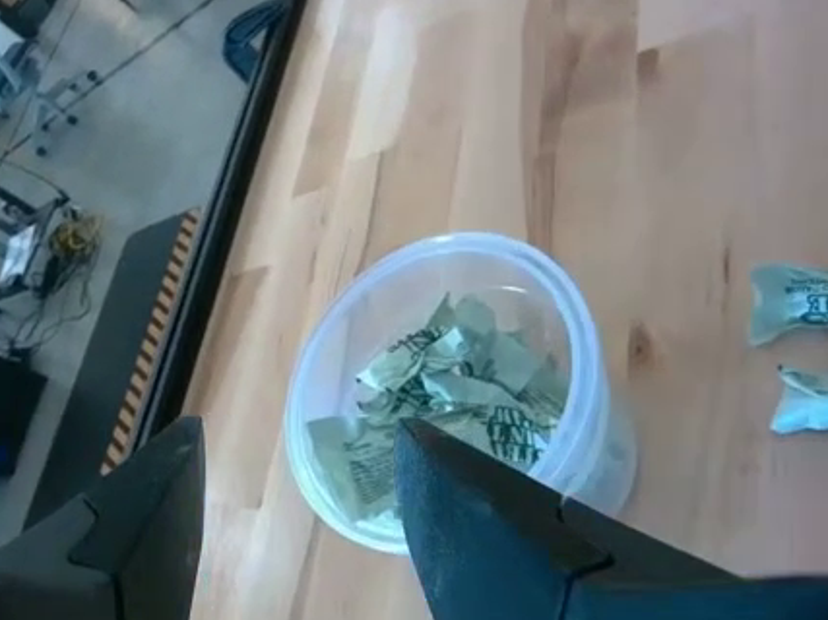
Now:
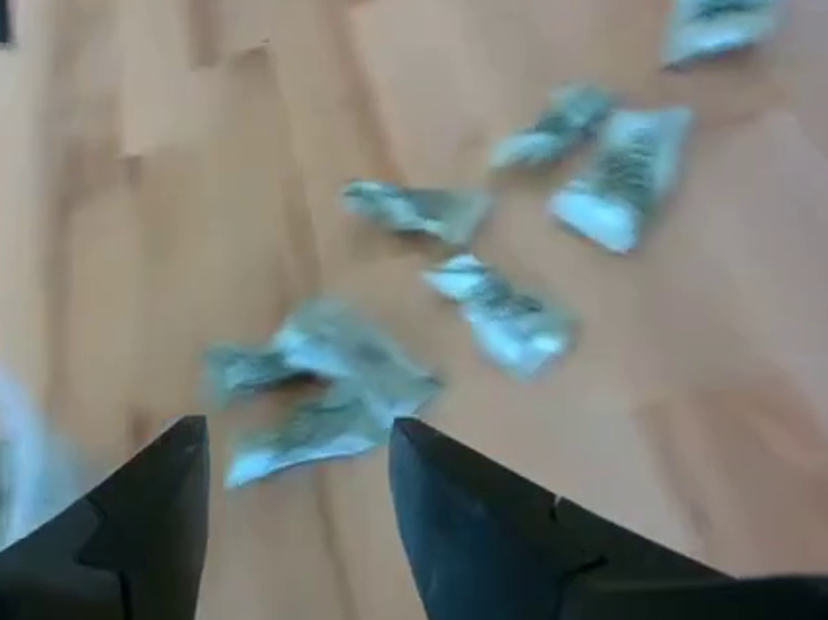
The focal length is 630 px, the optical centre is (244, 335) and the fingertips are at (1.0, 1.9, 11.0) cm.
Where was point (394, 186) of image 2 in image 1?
out of view
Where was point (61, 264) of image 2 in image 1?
[548, 167]
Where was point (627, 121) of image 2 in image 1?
out of view
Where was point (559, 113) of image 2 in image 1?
out of view
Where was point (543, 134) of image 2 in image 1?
out of view
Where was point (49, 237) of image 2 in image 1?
[535, 138]
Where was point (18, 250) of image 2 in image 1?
[498, 151]
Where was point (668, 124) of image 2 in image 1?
out of view
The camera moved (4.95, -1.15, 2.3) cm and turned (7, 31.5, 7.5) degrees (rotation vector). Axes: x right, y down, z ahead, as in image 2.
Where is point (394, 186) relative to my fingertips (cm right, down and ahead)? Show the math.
Same point in image 1: out of view, so can't triangulate
Depth by eye ~ 24.4 cm
Right of the camera = (x - centre x) * depth / focal length = (394 - 244) * 24.4 / 630 = 5.8 cm
Down from the camera = (y - centre y) * depth / focal length = (186 - 335) * 24.4 / 630 = -5.8 cm
Offset = (right, down, depth) - fingertips = (5.8, -5.8, 24.4) - (1.0, 1.9, 11.0) = (4.8, -7.7, 13.4) cm
Between the fingers? no
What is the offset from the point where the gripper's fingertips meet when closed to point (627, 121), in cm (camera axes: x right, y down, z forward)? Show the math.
Same point in image 1: out of view, so can't triangulate
Depth by eye ~ 22.3 cm
Right of the camera ~ 13.7 cm
Down from the camera ~ -7.7 cm
Offset = (right, down, depth) - fingertips = (13.7, -7.7, 22.3) - (1.0, 1.9, 11.0) = (12.7, -9.6, 11.3) cm
Between the fingers? no
